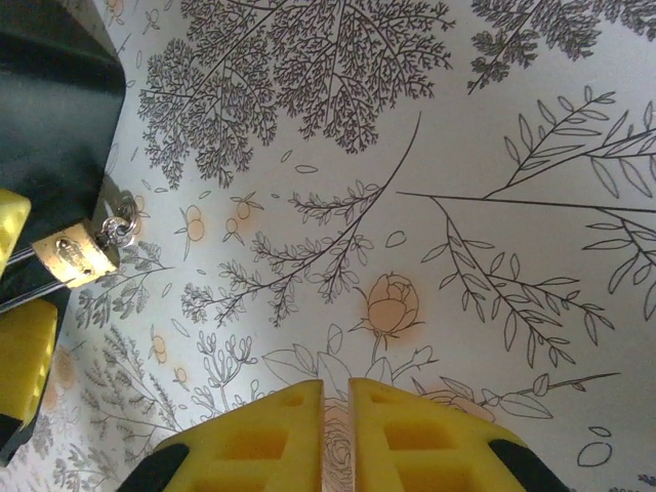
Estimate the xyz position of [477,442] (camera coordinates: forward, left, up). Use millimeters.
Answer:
(63, -23, -31)

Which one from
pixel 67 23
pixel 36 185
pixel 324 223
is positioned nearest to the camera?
pixel 324 223

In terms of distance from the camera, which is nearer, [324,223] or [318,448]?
[318,448]

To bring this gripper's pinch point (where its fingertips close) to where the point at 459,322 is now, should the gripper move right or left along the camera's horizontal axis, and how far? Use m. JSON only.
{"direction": "right", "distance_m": 0.034}

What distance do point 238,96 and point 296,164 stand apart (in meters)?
0.038

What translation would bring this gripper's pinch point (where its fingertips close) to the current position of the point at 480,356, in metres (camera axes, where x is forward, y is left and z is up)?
(0.012, -0.038, 0.006)

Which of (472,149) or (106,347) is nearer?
(472,149)

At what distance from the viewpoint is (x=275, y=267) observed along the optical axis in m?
0.145

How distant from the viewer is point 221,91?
0.497 feet

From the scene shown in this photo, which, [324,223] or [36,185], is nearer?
[324,223]

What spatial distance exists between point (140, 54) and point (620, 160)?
0.188m

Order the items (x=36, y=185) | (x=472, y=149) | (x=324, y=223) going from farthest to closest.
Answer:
(x=36, y=185) → (x=324, y=223) → (x=472, y=149)

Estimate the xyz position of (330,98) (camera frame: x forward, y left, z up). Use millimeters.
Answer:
(124, 0, 46)

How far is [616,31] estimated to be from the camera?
8.3 centimetres

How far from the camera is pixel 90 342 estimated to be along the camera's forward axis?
237 mm

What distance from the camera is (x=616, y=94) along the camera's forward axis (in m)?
0.084

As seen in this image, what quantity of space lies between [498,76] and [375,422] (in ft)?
0.274

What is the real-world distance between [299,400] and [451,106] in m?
0.080

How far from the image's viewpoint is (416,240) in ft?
0.370

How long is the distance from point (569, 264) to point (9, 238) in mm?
176

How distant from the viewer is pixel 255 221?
14.8 centimetres

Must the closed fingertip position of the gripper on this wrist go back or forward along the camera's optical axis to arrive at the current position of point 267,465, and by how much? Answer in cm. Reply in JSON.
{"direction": "back", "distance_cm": 3.5}

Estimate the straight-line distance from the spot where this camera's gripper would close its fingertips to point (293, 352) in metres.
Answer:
0.053

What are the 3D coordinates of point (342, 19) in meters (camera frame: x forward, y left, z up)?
(0.119, -0.004, 0.068)

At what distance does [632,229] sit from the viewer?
0.084m

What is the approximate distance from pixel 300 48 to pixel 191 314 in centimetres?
11.8

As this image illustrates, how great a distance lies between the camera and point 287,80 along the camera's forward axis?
0.437 ft
